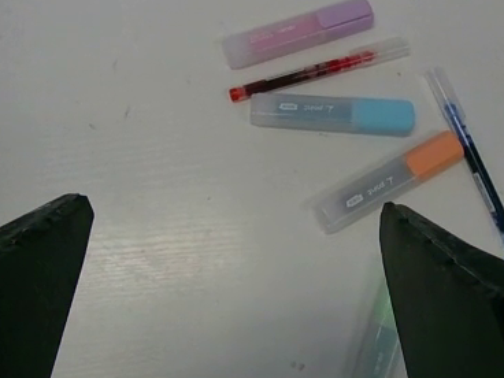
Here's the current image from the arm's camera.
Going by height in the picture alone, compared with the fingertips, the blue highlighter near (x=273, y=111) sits higher.
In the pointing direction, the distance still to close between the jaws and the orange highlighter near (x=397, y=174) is 14 cm.
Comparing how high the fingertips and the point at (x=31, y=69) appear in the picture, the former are lower.
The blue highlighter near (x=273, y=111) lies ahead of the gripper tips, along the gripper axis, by 18 cm.
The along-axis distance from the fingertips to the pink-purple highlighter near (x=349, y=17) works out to 25 cm.
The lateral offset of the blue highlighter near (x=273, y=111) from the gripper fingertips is 2 cm to the right.
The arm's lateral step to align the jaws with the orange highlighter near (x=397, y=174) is 11 cm to the right.
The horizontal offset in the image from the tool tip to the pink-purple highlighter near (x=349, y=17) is 8 cm to the right.
